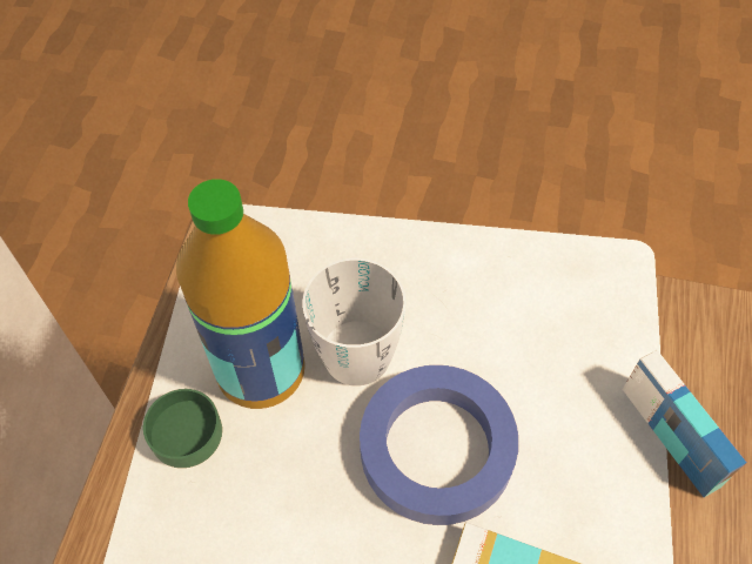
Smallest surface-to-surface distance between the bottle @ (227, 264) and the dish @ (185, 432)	1.3 centimeters
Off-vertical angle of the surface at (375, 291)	6°
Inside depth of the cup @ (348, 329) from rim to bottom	7.6 centimeters
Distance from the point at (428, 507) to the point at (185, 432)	19.1 centimeters
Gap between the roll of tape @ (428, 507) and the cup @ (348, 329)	1.0 centimeters
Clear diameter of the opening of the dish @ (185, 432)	5.1 centimeters
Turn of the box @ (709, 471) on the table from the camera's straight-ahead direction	28°
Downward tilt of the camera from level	58°
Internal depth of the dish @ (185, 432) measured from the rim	1.8 centimeters
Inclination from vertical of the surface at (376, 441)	90°
